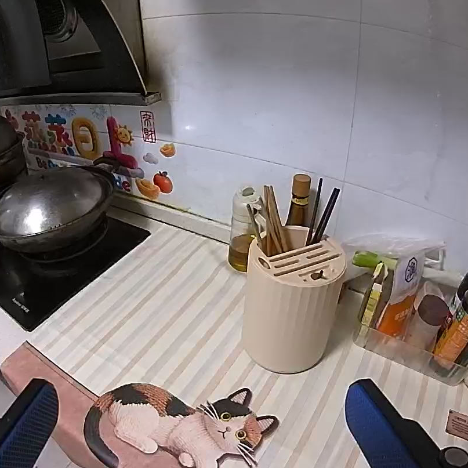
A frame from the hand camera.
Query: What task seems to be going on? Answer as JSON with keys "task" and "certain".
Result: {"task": "working at a kitchen counter, perhaps tidying or handling utensils", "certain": false}
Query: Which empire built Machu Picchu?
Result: The Inca Empire
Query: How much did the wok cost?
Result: The photo can't show what the wok cost.
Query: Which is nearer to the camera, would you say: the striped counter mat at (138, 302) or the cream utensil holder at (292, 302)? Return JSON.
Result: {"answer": "cream utensil holder"}
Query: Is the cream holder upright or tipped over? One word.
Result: Upright
